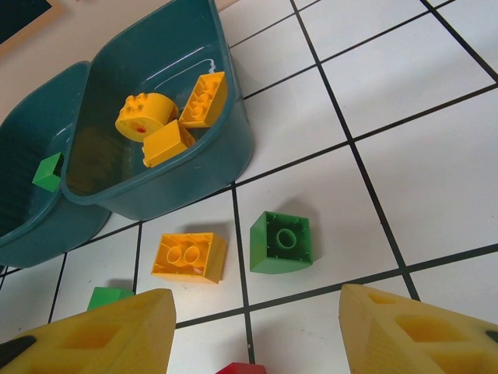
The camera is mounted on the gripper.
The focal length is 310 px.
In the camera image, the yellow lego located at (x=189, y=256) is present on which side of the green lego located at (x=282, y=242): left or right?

left

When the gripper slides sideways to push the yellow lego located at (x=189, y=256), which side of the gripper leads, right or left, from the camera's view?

left

